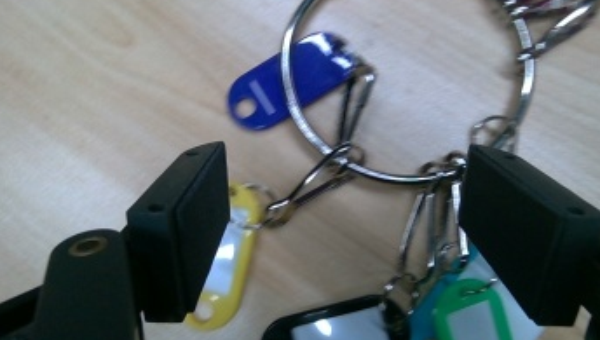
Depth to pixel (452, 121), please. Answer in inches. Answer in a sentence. From the viewpoint of this photo, pixel (452, 121) is 5.1 in away.
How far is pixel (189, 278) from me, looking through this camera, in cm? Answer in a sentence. The distance from the camera to pixel (189, 278) is 7.3 cm.
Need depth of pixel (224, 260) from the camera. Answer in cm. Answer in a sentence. Looking through the camera, pixel (224, 260) is about 12.3 cm away.
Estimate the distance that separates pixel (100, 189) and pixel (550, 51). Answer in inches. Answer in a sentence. The real-world distance between pixel (100, 189) and pixel (550, 51) is approximately 6.6 in.
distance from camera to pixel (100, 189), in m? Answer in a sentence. In this image, the depth of pixel (100, 189) is roughly 0.132 m.
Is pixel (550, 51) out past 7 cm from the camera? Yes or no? Yes
